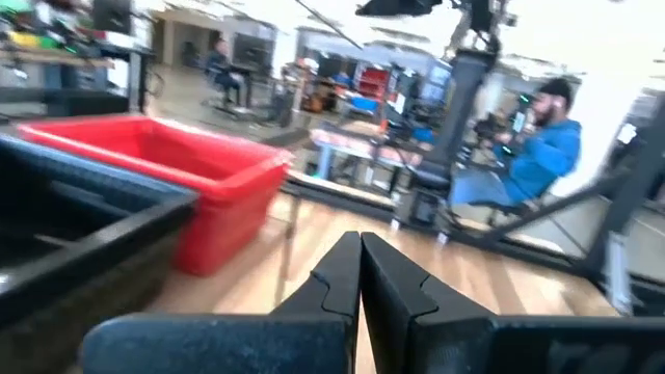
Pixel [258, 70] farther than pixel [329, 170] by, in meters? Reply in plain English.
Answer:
The gap is 2.71 metres.
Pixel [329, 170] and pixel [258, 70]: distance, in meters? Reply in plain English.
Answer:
Around 3.33 metres.
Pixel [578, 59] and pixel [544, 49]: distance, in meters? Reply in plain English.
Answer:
About 0.33 metres.
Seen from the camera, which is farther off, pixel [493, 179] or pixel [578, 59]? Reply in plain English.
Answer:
Pixel [578, 59] lies farther out.
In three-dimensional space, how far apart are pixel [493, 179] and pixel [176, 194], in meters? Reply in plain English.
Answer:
The distance is about 2.28 metres.
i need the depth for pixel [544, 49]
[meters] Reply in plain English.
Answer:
That's 3.39 metres.
